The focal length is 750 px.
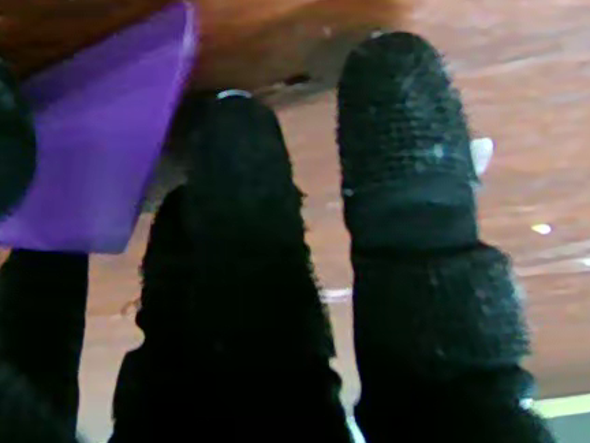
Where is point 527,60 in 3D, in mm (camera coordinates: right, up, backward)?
(36, 27, -132)

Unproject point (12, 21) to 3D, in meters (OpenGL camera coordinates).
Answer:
(-0.040, 0.029, -0.099)

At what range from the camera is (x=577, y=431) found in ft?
1.696

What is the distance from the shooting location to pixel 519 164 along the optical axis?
0.541ft

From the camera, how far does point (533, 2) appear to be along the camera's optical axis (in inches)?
4.68

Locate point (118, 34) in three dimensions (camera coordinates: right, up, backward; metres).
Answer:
(-0.026, 0.028, -0.108)

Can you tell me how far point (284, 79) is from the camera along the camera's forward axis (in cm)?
12.8

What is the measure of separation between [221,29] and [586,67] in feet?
0.209

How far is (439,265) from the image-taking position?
0.118 metres

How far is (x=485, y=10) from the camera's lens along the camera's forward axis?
118 millimetres

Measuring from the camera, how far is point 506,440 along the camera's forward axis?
0.114 metres

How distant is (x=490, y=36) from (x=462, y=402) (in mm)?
55

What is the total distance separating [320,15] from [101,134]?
0.128ft

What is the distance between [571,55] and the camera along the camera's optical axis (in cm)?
13.4

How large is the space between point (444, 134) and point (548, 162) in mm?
58

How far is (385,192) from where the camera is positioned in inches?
4.48
